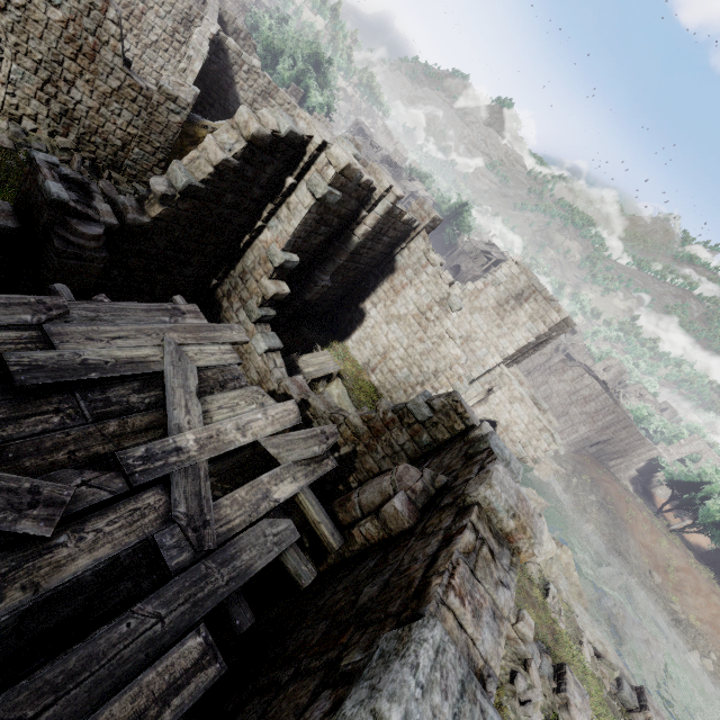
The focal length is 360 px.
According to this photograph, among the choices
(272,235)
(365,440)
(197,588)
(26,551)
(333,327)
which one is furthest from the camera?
(333,327)

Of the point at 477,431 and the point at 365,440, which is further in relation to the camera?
the point at 365,440

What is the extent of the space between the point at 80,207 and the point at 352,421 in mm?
8187

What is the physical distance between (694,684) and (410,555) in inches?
1808

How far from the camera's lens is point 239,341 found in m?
5.54

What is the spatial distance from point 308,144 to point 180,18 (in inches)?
715

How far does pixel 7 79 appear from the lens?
13375mm

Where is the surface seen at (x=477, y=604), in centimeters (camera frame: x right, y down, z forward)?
(84, 174, 256)

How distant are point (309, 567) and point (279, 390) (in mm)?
8297

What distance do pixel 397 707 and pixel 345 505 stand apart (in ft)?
11.7

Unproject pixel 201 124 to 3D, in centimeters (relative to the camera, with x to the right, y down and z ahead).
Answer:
(-683, -1018, 1555)

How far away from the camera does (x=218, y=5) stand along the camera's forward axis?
26625mm

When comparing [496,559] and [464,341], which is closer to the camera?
[496,559]

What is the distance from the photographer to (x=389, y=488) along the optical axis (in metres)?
4.62

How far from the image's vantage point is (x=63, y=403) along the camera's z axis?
3.29m

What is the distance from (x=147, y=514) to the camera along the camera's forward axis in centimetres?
312

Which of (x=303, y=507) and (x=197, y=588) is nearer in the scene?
(x=197, y=588)

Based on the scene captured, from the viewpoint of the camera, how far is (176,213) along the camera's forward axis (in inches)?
373

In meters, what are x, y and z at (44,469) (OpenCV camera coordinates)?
(-2.51, 0.87, 2.87)

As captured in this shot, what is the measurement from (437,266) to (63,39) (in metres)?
16.9

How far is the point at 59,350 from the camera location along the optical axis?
3.46m

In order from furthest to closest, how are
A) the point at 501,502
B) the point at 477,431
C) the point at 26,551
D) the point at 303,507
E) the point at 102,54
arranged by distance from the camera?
the point at 102,54 > the point at 477,431 > the point at 303,507 > the point at 501,502 > the point at 26,551

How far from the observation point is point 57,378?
3.27 m
